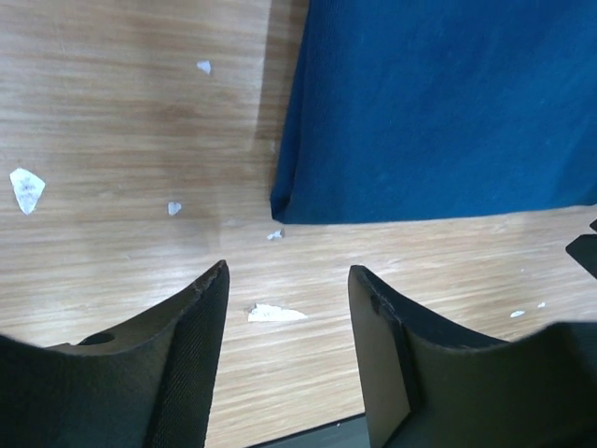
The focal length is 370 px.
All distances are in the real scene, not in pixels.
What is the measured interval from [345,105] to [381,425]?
0.100 meters

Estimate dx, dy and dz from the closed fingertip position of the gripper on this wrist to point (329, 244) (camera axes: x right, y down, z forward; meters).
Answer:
(0.019, -0.009, 0.034)

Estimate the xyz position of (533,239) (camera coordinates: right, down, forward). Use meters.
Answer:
(0.161, 0.009, 0.251)

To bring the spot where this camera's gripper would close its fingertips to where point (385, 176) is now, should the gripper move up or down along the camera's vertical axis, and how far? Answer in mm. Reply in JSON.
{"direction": "up", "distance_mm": 39}

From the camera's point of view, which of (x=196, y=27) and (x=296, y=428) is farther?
(x=296, y=428)

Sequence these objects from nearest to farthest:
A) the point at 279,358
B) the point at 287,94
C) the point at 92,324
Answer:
the point at 287,94 → the point at 92,324 → the point at 279,358

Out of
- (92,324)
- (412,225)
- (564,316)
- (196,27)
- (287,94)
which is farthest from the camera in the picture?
(564,316)

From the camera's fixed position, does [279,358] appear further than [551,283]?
No

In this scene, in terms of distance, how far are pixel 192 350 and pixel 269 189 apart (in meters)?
0.079

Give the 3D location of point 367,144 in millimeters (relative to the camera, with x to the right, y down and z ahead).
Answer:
(26, -31, 140)

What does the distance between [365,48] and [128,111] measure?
0.080 metres

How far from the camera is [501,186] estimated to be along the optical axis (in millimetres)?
181

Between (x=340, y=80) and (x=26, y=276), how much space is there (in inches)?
5.36

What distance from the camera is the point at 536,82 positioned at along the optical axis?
0.152 metres

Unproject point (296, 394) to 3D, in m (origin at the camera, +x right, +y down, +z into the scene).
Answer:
(-0.002, 0.117, 0.253)

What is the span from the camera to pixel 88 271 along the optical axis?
0.145 metres

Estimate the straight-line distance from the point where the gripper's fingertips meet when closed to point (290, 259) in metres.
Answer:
0.031

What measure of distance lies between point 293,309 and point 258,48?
13.2cm

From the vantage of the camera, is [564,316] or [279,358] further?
[564,316]

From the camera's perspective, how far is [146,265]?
0.502 ft

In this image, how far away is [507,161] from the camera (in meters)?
0.173

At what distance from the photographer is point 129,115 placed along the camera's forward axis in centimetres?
11.9

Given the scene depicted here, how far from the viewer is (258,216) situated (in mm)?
159

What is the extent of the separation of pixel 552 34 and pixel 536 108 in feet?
0.101

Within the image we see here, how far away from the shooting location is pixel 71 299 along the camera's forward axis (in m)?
0.149

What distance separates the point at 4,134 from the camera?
0.359 feet

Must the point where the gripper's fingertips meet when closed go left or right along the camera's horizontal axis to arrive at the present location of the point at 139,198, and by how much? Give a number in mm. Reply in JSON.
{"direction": "left", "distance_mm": 56}
